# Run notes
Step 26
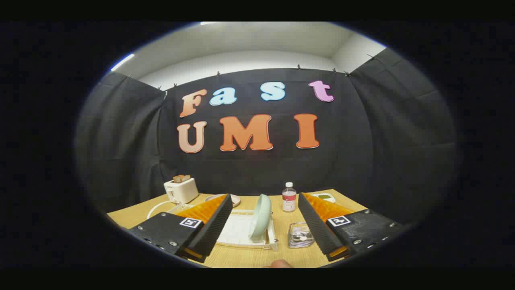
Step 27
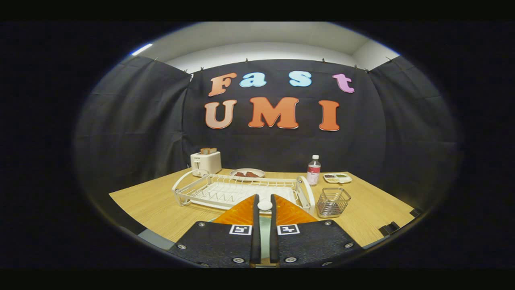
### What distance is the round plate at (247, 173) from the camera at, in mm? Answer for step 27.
762 mm.

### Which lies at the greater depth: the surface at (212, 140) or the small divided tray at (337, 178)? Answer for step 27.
The surface at (212, 140).

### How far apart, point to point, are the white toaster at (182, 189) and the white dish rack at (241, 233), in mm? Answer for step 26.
416 mm.

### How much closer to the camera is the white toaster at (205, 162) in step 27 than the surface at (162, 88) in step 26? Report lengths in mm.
330 mm.

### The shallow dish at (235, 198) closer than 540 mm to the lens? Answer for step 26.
No.

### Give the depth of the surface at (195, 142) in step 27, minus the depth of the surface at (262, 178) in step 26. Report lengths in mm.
200 mm.

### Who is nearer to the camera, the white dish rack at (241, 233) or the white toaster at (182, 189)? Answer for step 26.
The white dish rack.

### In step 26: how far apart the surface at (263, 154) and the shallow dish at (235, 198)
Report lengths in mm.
342 mm.

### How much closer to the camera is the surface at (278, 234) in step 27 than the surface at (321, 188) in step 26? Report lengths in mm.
696 mm.

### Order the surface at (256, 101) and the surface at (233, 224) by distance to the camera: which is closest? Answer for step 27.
The surface at (233, 224).

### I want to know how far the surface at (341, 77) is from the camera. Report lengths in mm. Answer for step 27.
720 mm.

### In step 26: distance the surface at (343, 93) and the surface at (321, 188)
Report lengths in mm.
786 mm.

